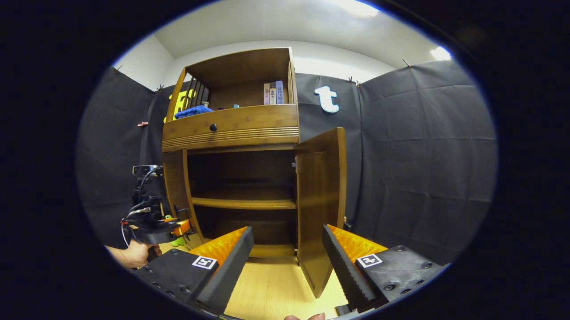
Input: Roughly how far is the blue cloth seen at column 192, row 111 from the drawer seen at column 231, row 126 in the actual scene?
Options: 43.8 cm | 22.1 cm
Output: 22.1 cm
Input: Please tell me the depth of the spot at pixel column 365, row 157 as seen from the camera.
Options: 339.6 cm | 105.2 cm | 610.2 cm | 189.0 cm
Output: 105.2 cm
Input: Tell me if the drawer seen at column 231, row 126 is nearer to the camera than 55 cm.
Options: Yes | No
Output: Yes
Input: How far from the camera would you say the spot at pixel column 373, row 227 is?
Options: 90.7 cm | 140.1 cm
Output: 90.7 cm
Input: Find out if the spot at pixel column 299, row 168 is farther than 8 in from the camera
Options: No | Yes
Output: Yes
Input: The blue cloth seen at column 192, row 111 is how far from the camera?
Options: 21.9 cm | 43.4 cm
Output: 43.4 cm
